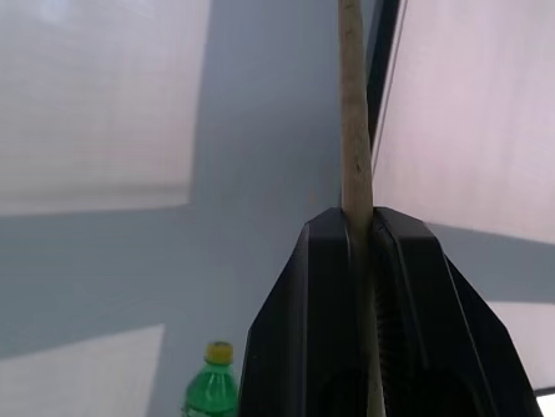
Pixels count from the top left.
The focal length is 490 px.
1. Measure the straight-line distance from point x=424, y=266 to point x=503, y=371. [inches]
Approx. 0.7 inches
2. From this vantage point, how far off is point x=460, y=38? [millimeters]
Approx. 860 millimeters
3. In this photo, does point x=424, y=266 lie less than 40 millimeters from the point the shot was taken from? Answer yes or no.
No
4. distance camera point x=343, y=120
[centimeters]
Approx. 10.3 centimeters
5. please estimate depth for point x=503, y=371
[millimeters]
Approx. 62 millimeters
